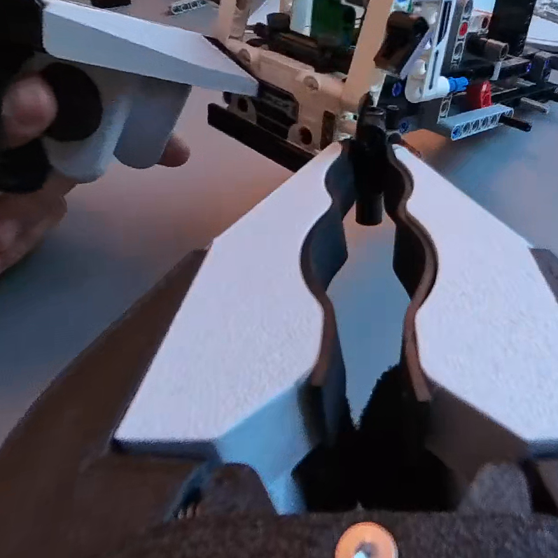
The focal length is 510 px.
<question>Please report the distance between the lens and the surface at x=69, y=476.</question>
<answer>roughly 7 centimetres</answer>
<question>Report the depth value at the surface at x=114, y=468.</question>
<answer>roughly 7 centimetres</answer>
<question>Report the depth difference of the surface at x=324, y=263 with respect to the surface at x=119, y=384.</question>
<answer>roughly 2 centimetres</answer>
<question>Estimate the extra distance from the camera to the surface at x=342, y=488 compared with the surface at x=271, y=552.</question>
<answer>roughly 11 centimetres</answer>
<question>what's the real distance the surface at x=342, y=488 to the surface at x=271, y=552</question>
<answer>roughly 12 centimetres</answer>
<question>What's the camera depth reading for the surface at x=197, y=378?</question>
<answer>roughly 8 centimetres</answer>
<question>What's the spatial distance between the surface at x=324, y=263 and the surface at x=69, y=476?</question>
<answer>roughly 5 centimetres</answer>
